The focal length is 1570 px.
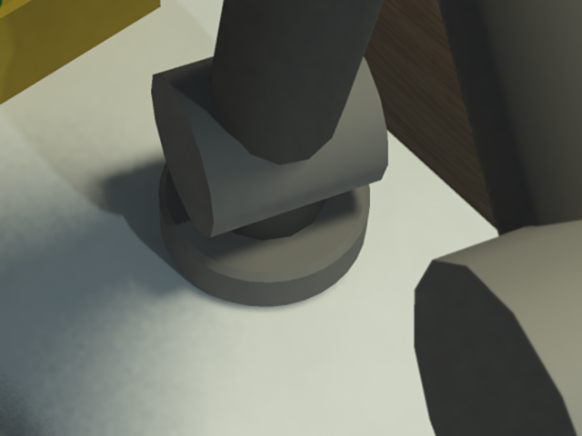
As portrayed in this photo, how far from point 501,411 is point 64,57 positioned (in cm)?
68.9

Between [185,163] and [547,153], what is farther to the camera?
[185,163]

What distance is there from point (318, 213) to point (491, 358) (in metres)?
0.560

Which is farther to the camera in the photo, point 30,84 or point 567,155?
point 30,84

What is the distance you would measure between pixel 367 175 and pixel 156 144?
0.560 feet

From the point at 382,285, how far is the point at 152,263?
136 mm

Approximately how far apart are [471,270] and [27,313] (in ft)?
1.946

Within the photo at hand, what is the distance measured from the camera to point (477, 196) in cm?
112.4

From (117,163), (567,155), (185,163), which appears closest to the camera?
(567,155)

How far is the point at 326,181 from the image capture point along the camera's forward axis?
84.7 centimetres

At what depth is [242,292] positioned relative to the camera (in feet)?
2.948

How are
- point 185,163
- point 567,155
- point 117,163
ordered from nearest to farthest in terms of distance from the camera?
point 567,155, point 185,163, point 117,163

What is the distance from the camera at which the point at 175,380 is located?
0.884 meters

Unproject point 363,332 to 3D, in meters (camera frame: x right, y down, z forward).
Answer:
(0.042, 0.066, 0.907)

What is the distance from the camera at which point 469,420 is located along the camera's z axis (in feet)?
1.239

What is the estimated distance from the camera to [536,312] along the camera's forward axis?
33.0 cm

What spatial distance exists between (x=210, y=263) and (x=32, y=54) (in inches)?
7.56

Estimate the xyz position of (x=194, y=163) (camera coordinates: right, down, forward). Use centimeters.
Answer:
(-5.1, -2.9, 83.2)

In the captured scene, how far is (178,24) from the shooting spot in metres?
1.030

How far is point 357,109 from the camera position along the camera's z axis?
834 millimetres

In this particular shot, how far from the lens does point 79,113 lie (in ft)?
3.235

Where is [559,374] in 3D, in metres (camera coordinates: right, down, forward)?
(0.055, 0.032, 0.321)

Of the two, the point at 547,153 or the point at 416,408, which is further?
the point at 416,408
